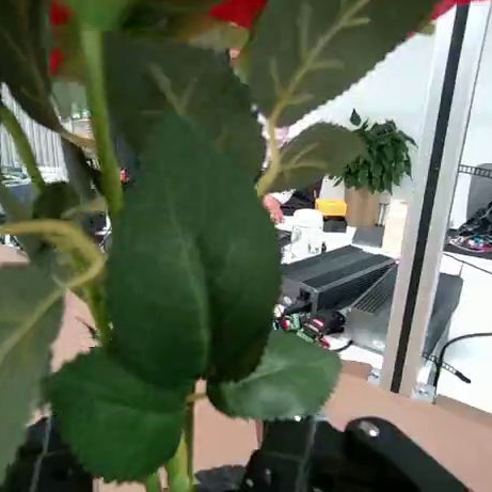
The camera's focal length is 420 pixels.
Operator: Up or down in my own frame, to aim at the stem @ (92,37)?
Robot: up
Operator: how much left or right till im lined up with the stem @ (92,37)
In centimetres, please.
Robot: left 1.5
